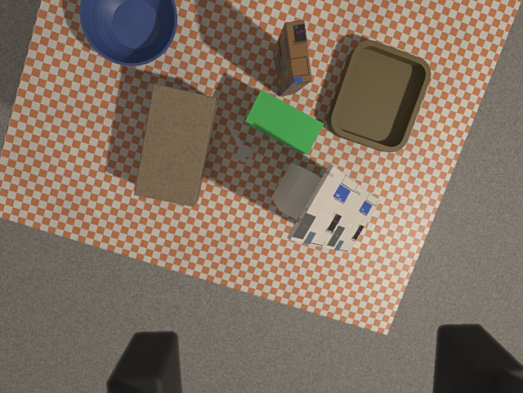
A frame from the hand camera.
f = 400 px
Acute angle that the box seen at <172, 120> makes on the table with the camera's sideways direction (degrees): 78 deg
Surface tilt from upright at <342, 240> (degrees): 39 deg
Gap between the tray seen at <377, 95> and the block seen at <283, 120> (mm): 16 mm
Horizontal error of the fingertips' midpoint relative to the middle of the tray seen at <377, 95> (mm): 180 mm
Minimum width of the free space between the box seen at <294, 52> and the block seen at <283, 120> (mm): 10 mm
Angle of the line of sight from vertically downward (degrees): 9 deg
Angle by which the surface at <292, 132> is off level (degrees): 0 deg
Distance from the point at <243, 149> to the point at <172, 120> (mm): 94 mm
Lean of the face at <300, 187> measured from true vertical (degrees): 90 deg
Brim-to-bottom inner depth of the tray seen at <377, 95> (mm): 16 mm
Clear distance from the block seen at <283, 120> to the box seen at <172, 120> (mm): 35 mm
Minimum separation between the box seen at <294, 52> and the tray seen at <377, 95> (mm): 46 mm
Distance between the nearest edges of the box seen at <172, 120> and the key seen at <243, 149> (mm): 16 mm
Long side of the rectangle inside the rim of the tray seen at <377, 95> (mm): 99 mm
